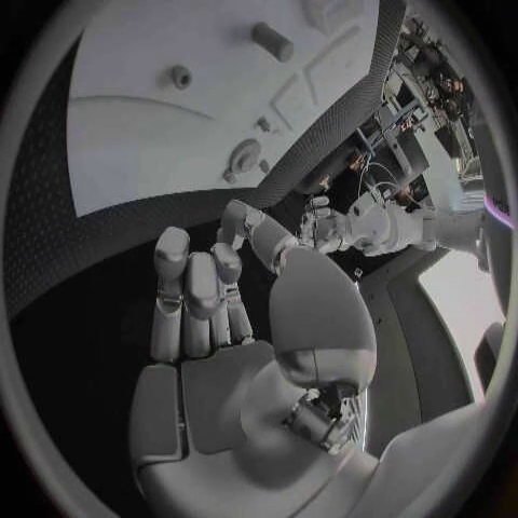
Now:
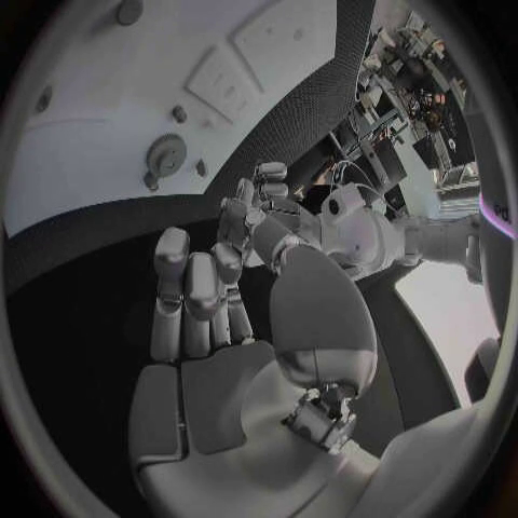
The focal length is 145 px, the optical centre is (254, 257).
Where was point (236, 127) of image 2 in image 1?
[293, 133]
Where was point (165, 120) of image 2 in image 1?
[251, 128]
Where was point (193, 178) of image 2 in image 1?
[255, 174]
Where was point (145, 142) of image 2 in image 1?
[233, 144]
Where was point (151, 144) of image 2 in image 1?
[236, 146]
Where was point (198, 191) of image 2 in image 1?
[254, 185]
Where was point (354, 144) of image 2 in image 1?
[378, 135]
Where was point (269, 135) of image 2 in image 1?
[313, 136]
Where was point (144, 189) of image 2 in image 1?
[222, 182]
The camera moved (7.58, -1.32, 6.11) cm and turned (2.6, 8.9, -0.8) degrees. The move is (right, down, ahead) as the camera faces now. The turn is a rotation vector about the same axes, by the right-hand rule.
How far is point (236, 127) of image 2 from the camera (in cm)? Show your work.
In image 1: (293, 133)
Lens distortion: too large to triangulate
Estimated depth ≈ 21.9 cm
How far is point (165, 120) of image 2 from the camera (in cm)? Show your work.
In image 1: (251, 128)
Lens distortion: too large to triangulate
Estimated depth ≈ 12.4 cm
